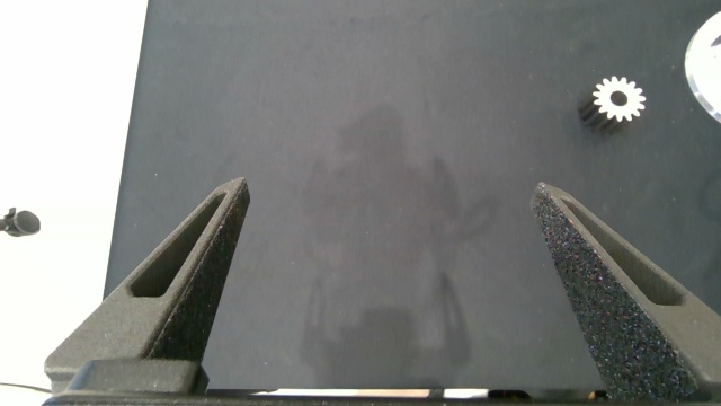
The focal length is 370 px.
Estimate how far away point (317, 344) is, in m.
0.302
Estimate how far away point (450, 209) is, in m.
0.322
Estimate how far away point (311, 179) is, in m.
0.336
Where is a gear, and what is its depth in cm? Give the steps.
Position in the image: (614, 105)
Endpoints: (595, 91), (631, 120)
Apparent span = sqrt((631 - 595)^2 + (120 - 91)^2) = 46 px
Actual span ≈ 3.8 cm
Depth = focal length * actual span / apparent span = 370 * 3.8 / 46 = 30.6 cm
